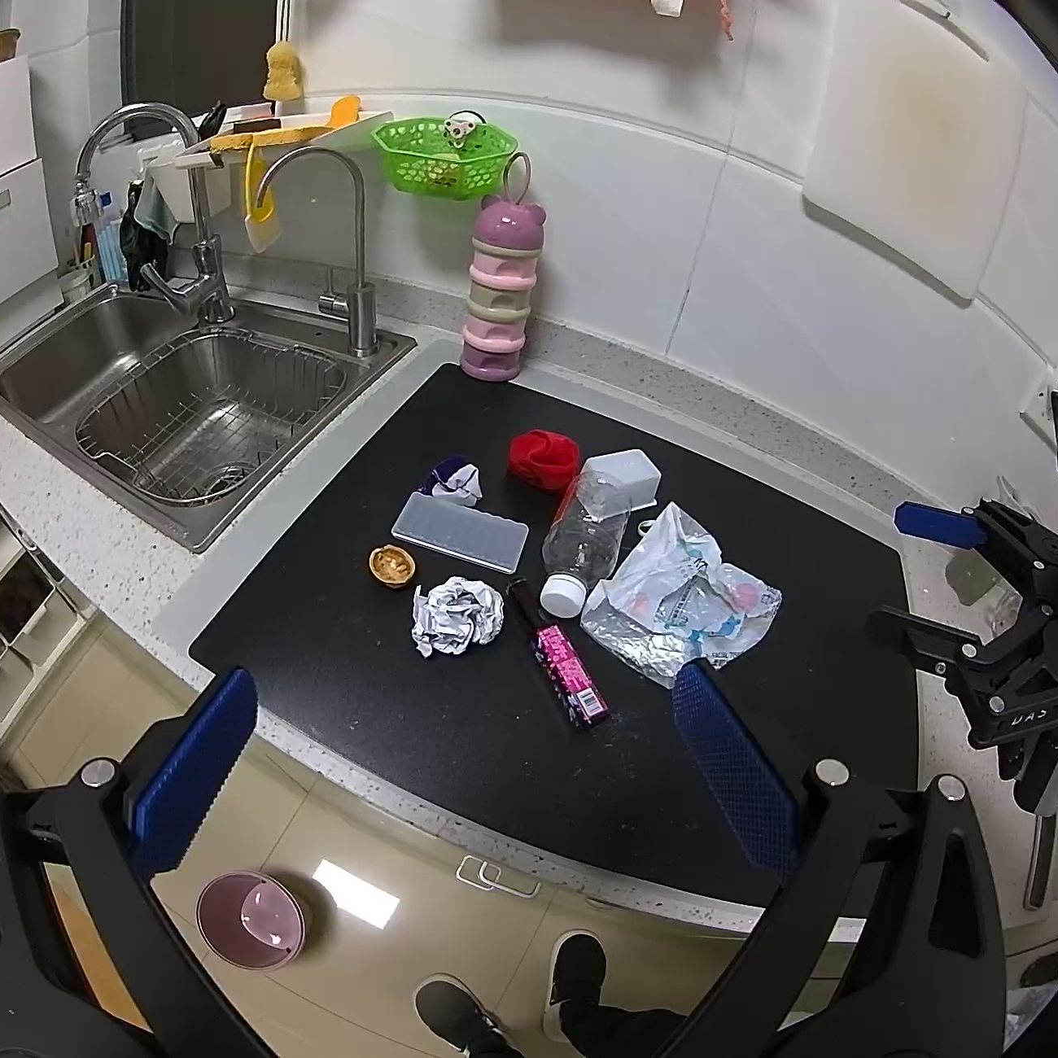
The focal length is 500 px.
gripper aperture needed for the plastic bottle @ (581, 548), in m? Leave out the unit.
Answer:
0.060
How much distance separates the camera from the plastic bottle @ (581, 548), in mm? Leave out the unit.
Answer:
378
